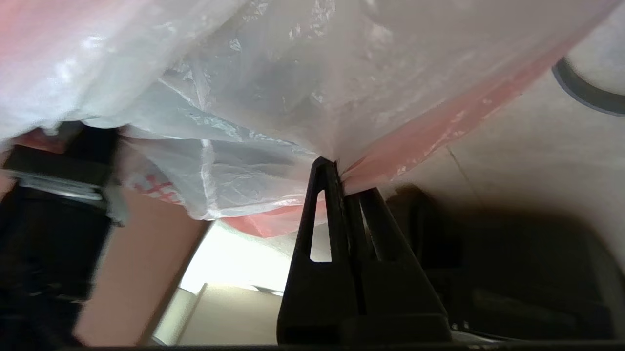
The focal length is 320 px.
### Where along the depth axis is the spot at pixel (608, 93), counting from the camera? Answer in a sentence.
The camera is separated from the spot at pixel (608, 93) by 0.343m.

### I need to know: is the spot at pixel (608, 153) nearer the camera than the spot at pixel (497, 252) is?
yes

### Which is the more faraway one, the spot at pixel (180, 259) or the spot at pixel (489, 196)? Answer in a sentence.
Out of the spot at pixel (180, 259) and the spot at pixel (489, 196), the one further from the camera is the spot at pixel (180, 259).

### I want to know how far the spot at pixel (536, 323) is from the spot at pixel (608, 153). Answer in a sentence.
From the spot at pixel (536, 323) to the spot at pixel (608, 153) it is 0.237m.

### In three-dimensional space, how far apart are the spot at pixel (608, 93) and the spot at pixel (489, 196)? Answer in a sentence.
Going straight from the spot at pixel (608, 93) to the spot at pixel (489, 196) covers 0.221m.

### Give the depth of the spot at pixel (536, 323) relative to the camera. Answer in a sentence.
The depth of the spot at pixel (536, 323) is 0.375m.

